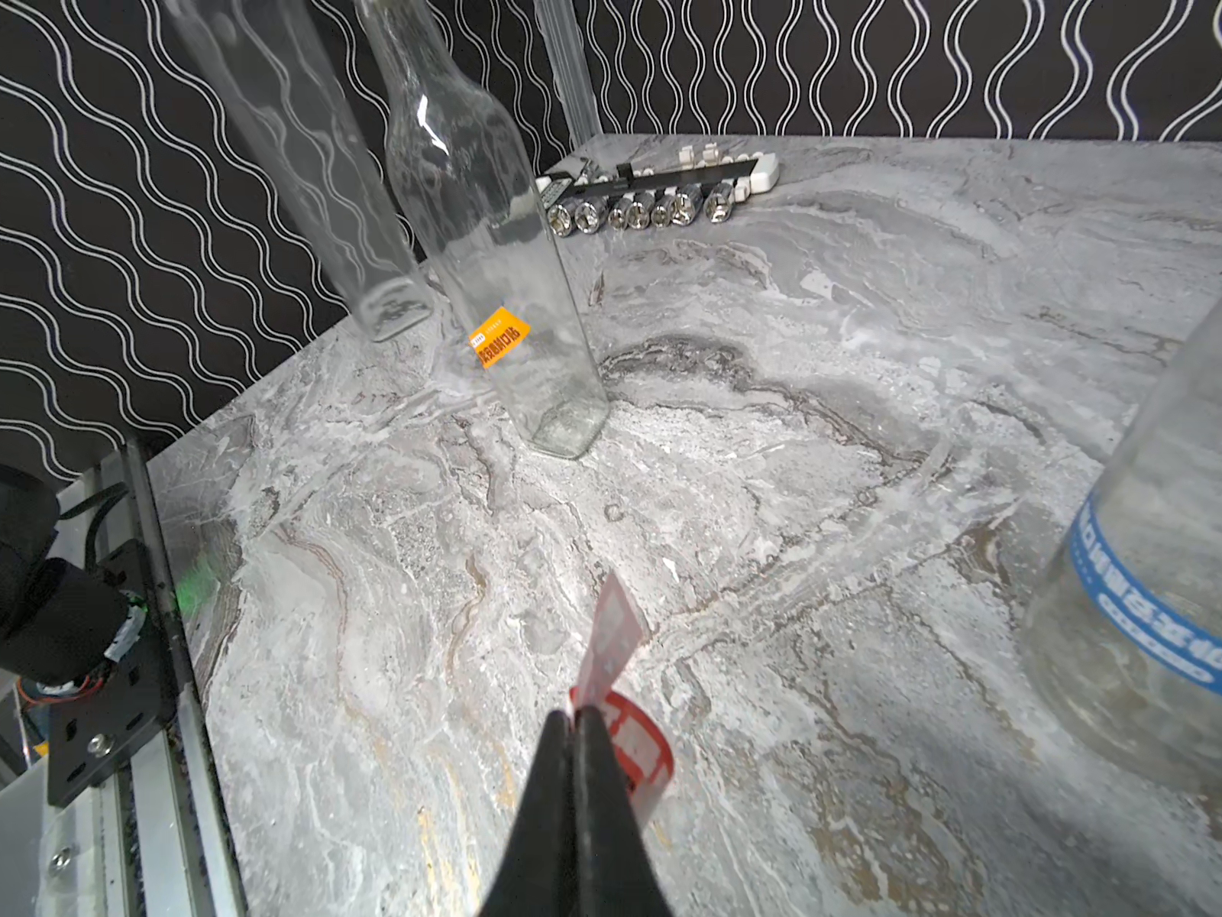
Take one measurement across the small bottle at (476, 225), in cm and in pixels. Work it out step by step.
Real size ≈ 6.1 cm
Opposite edges: (422, 243), (540, 204)
Size in pixels = √((540 - 422)² + (243 - 204)²) = 124 px
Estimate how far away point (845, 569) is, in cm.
24.8
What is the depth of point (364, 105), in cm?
61.5
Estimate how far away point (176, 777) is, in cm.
29.0
